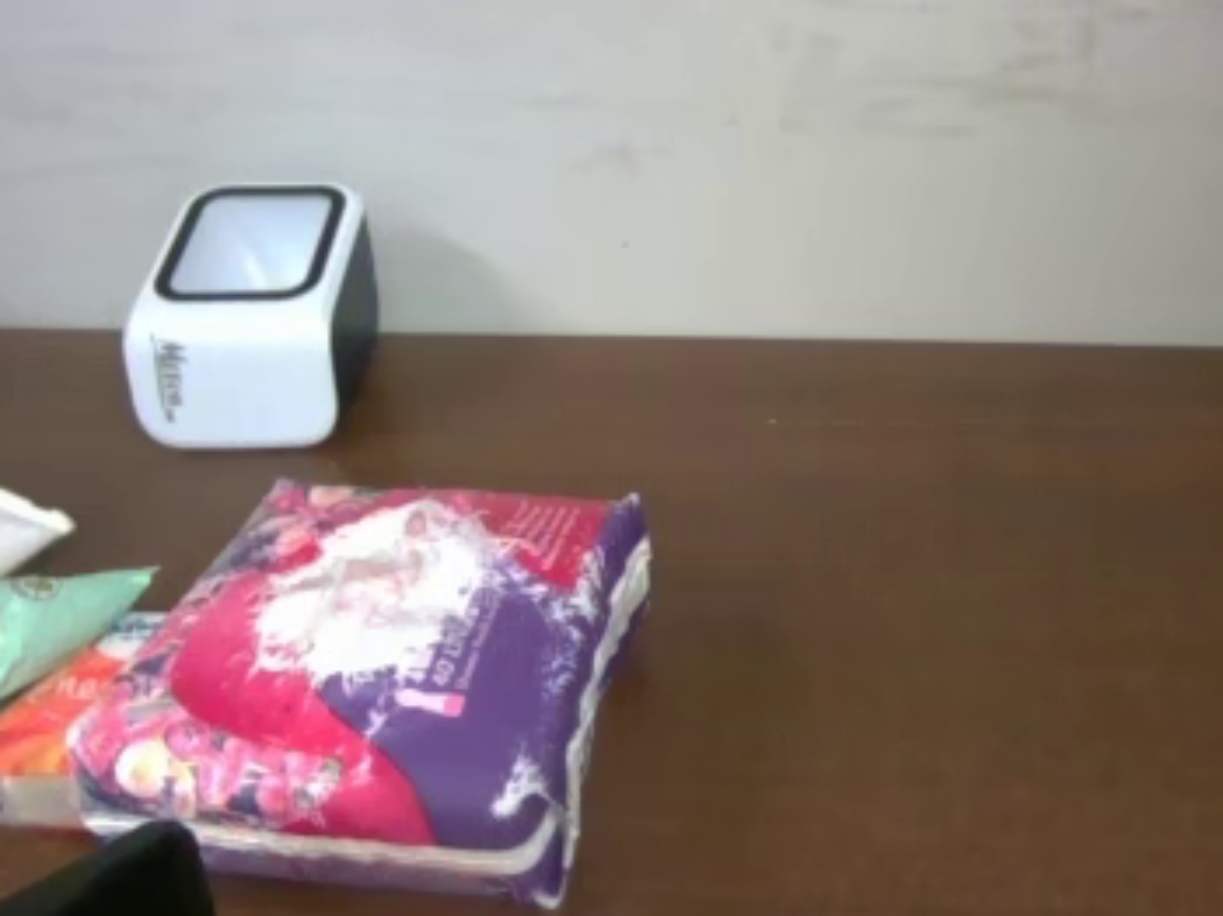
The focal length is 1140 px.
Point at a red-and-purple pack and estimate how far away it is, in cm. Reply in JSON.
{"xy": [340, 718], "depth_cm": 27.4}
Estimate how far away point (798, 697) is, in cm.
37.0
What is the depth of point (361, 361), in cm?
56.2
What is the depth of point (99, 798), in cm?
27.9
